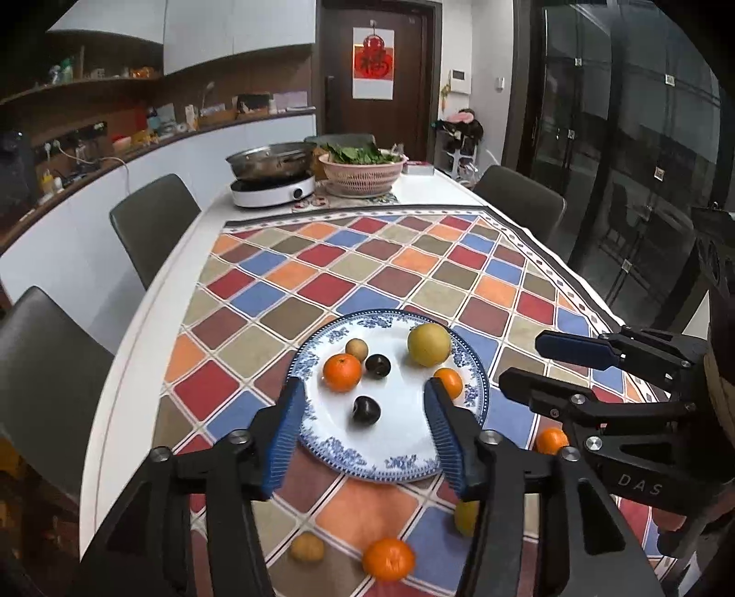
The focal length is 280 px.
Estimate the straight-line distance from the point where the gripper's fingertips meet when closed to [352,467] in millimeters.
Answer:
134

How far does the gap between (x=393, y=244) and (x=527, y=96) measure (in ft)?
5.712

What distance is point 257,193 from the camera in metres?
0.636

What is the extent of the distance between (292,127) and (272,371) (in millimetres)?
1739

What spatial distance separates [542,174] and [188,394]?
2047 mm

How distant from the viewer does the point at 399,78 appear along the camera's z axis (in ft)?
5.535

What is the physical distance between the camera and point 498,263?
49.6 cm

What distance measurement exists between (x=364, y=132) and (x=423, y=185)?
1538mm

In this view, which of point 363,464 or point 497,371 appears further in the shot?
point 497,371

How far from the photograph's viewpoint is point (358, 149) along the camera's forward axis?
2.615 ft

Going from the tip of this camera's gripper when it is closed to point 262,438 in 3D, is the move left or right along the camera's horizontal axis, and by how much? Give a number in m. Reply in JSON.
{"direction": "left", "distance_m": 0.033}

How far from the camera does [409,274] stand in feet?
1.494

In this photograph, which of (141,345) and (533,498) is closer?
(533,498)

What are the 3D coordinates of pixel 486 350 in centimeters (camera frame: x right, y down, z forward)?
(15.6, 4.8, 33.6)

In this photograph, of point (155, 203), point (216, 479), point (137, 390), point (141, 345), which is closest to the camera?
point (216, 479)

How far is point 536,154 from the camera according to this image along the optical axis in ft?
4.592

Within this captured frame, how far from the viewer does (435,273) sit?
459 millimetres

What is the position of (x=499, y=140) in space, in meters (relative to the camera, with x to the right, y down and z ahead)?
(0.946, -1.205, 1.545)

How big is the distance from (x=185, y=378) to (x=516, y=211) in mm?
876

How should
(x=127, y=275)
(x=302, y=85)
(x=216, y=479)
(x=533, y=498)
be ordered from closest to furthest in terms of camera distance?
(x=216, y=479), (x=533, y=498), (x=127, y=275), (x=302, y=85)

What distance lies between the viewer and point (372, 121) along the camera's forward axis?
1922mm

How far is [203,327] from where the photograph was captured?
0.359 metres

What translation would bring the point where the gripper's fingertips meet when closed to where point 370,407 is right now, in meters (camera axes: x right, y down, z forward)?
(0.006, 0.053, 0.121)

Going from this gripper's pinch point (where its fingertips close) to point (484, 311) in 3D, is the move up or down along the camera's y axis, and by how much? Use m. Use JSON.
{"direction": "up", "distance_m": 0.036}

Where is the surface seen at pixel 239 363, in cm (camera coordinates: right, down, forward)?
(-15.2, 6.2, 31.7)

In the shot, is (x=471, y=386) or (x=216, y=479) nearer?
(x=216, y=479)

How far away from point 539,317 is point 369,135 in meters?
1.201
